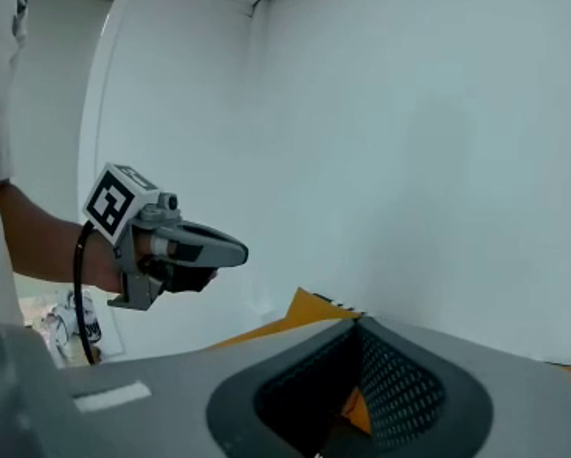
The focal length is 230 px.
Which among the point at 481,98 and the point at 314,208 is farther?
the point at 314,208

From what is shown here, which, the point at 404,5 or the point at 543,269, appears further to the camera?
the point at 404,5

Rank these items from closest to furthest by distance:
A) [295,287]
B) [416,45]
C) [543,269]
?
1. [543,269]
2. [416,45]
3. [295,287]

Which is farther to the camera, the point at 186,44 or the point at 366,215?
the point at 186,44

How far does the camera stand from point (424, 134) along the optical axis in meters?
0.690

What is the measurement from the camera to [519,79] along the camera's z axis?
37.8 centimetres

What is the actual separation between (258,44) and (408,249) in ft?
5.965

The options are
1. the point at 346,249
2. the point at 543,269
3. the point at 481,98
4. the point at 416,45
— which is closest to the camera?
the point at 543,269

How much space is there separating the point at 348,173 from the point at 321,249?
16.68 inches

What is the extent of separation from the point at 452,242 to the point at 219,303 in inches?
61.13

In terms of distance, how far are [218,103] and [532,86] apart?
1.781 m

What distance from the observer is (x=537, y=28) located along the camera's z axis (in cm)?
27.5

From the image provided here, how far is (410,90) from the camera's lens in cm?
70.7

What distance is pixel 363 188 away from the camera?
95.4cm

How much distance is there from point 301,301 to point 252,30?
6.555ft

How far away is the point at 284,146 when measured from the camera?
1.420 metres

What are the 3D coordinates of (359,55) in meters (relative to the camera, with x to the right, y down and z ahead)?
(0.299, -0.823, 0.883)

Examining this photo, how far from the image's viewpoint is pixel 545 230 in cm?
39.0

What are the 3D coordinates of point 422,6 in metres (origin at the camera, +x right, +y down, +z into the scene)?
(0.482, -0.907, 0.580)

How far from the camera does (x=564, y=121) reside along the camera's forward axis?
0.296m

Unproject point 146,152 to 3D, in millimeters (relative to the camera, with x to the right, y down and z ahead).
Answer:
(-893, -449, 1409)

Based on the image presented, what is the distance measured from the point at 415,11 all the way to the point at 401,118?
491 millimetres

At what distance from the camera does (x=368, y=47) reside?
836 mm
